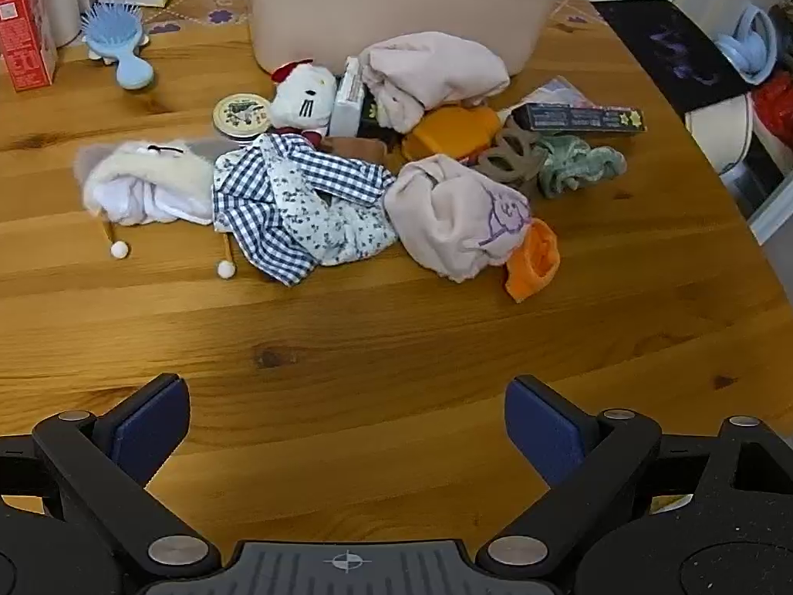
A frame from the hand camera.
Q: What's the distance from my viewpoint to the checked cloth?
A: roughly 40.0 centimetres
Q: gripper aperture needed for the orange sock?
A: roughly 3.8 centimetres
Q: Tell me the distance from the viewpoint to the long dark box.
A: roughly 52.2 centimetres
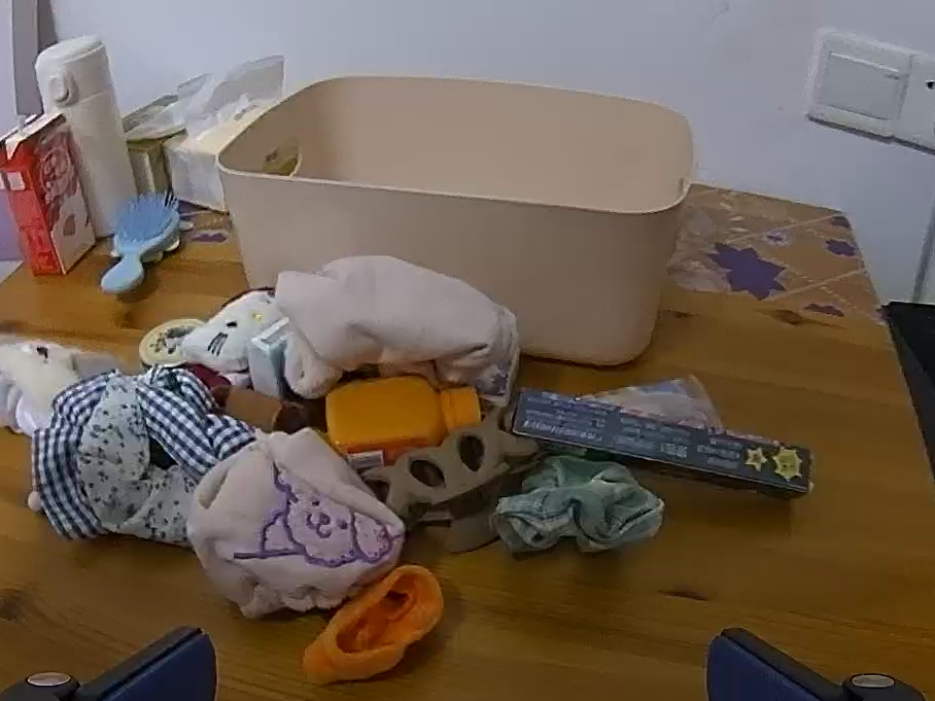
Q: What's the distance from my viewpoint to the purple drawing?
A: roughly 33.5 centimetres
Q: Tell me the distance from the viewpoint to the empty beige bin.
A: roughly 41.7 centimetres
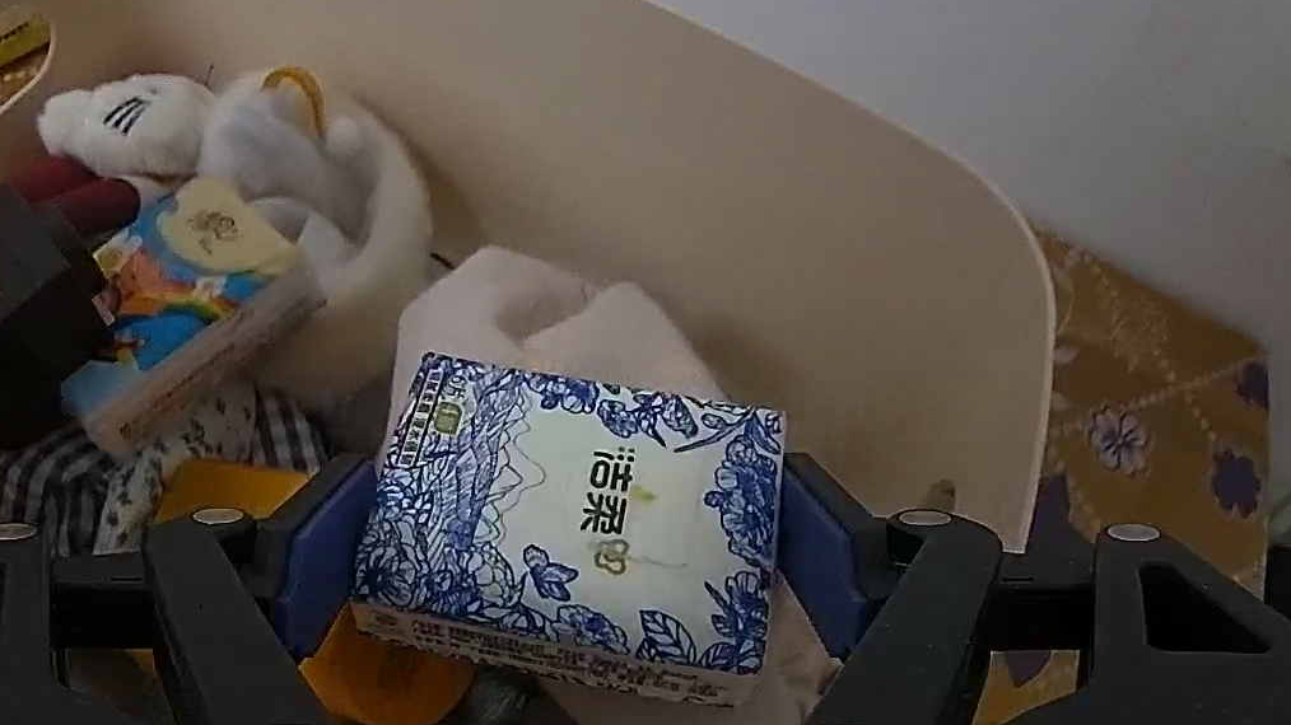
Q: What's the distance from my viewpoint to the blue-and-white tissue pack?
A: roughly 12.5 centimetres
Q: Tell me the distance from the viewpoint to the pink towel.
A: roughly 20.4 centimetres
